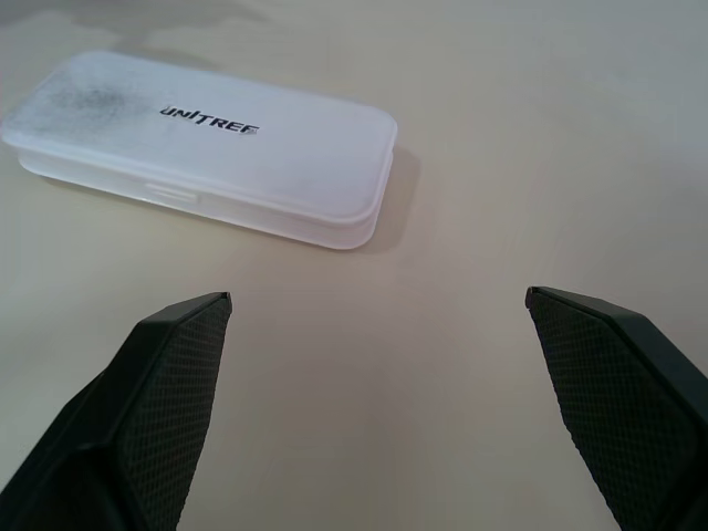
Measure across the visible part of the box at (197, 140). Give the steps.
True size ~ 17.0 cm
Edge pixels: (25, 99), (385, 185)
Apparent size = sqrt((385 - 25)**2 + (185 - 99)**2) = 370 px
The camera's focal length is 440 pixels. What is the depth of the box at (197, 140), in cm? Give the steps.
Distance = focal length * true size / apparent size = 440 * 17.0 / 370 = 20.2 cm
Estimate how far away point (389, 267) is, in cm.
20.0
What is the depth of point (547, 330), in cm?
9.3
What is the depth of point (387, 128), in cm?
21.0
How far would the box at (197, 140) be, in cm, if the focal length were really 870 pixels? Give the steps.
Distance = focal length * true size / apparent size = 870 * 17.0 / 370 = 40.0 cm
